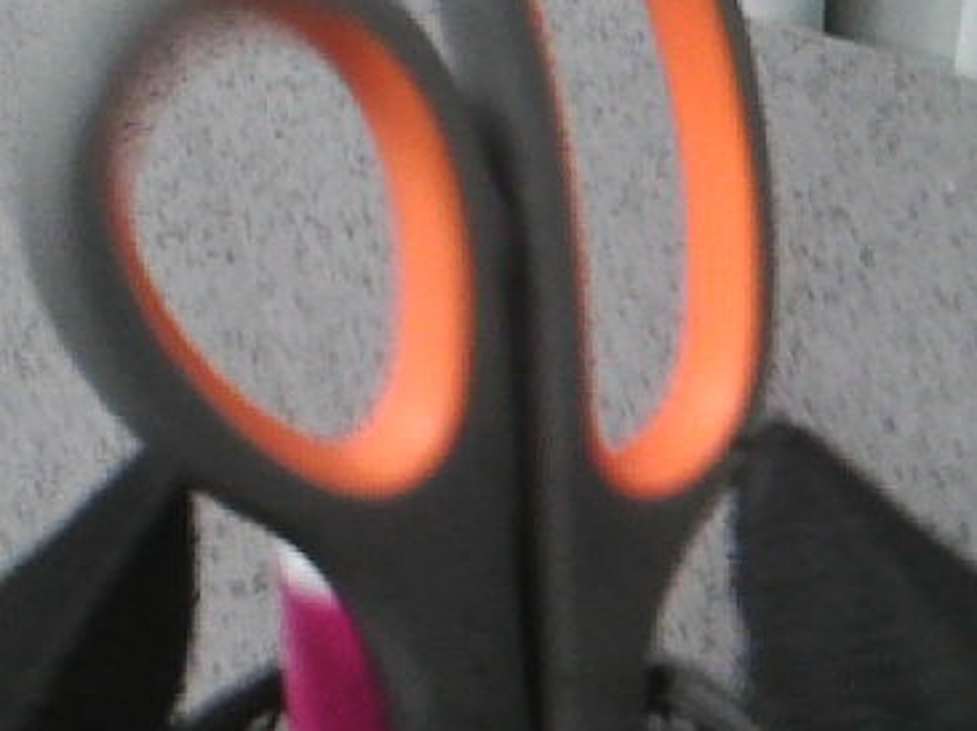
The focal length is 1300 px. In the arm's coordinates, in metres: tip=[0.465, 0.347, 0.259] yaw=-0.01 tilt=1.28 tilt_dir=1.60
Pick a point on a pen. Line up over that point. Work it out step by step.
Pen: at (340, 713)
Going straight down, the gripper lands at: (487, 529)
Error right in the picture ≈ -0.015 m
Error up in the picture ≈ -0.011 m
Picture right, in the arm's axes = (cos(yaw), sin(yaw)) = (cos(-0.01), sin(-0.01)) = (1.000, -0.010)
Picture up, in the arm's axes = (-sin(yaw), cos(yaw)) = (0.010, 1.000)
Move = error right × picture right + error up × picture up = -0.015 × (1.000, -0.010) + (-0.011) × (0.010, 1.000) = (-0.015, -0.011) m
Goal = tip + move = (0.465, 0.347) + (-0.015, -0.011) = (0.450, 0.336) m
Distance to move = √((-0.015)² + (-0.011)²) = 0.019 m
Lined up before moving (within 0.02 m)? 0.019 < 0.02, so yes
